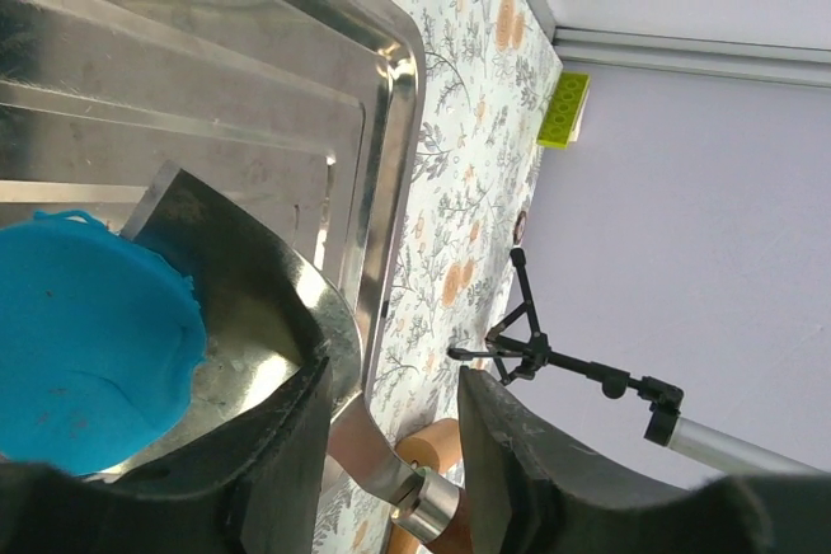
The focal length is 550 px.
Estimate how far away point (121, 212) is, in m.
0.152
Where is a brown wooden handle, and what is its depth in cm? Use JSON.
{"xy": [450, 547], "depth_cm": 15.6}
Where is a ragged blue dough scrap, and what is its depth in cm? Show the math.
Position in the image: (73, 329)
Edge pixels: (29, 221), (119, 461)
Apparent span = sqrt((119 - 29)^2 + (461 - 221)^2) = 256 px
Physical span: about 5.9 cm
Distance from the camera = focal length * physical span / apparent span = 550 * 5.9 / 256 = 12.7 cm
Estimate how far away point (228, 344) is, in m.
0.136
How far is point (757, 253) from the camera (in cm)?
59.0
